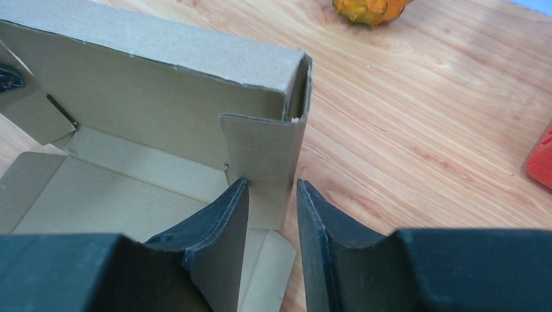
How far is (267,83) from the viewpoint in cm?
11.4

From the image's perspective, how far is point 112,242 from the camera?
34 mm

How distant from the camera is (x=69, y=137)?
0.806 ft

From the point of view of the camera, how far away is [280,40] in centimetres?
31.1

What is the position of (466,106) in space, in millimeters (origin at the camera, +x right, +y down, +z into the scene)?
(190, -47, 272)

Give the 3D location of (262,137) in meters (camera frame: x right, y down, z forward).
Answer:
(-0.005, -0.007, 0.122)

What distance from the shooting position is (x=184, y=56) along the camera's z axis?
0.126 metres

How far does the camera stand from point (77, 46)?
142 mm

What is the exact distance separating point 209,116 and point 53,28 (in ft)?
0.290

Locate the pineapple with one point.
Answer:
(372, 8)

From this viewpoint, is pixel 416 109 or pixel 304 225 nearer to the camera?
pixel 304 225

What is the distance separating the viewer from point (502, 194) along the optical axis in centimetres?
23.3

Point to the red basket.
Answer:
(543, 163)

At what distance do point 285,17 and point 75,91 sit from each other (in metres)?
0.236

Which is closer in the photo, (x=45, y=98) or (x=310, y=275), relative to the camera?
(x=310, y=275)

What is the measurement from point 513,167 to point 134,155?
33.4 centimetres

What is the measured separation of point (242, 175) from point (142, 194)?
126 millimetres

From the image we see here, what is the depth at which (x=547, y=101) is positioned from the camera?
0.901 ft

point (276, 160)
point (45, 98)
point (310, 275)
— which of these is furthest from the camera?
point (45, 98)
